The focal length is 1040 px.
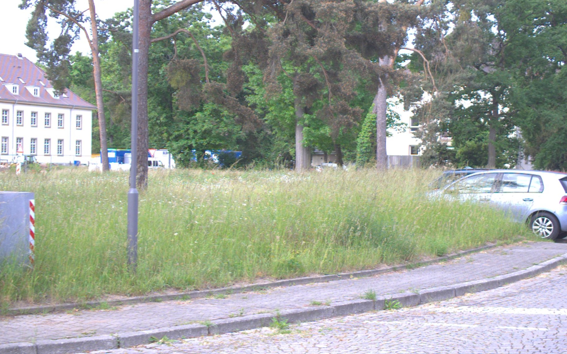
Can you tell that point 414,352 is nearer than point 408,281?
Yes

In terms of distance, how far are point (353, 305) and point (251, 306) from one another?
3.71 ft

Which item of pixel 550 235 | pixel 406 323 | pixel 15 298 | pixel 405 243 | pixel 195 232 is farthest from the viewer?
pixel 550 235

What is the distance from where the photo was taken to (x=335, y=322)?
1071cm

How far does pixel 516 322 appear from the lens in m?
10.6

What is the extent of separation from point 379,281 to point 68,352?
5786 mm

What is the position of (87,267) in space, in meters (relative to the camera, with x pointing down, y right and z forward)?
(0.95, -2.07, 10.97)

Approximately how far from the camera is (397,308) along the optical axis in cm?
1152

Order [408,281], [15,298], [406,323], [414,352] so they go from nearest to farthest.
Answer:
[414,352], [15,298], [406,323], [408,281]

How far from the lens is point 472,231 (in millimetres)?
17488

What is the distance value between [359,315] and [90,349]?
3.42m

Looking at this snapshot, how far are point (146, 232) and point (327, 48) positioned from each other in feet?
31.7

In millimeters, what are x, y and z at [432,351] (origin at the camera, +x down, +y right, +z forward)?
(1464, 1255, 8780)

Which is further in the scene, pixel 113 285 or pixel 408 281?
pixel 408 281

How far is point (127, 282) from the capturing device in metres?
10.9

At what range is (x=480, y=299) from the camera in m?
12.8

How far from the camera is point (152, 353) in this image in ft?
29.3

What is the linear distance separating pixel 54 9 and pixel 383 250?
211ft

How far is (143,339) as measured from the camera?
29.7 ft

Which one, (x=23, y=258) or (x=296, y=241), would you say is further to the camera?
(x=296, y=241)

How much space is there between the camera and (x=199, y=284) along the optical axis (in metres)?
11.4

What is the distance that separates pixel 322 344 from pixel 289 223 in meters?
4.33

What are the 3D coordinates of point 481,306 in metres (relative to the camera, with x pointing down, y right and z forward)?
(1.49, 2.30, 12.05)
